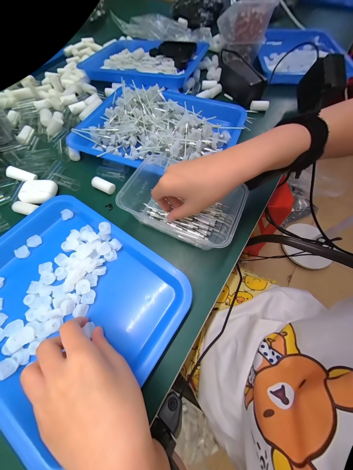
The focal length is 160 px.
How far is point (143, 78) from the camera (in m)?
0.472
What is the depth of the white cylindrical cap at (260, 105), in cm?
40.8
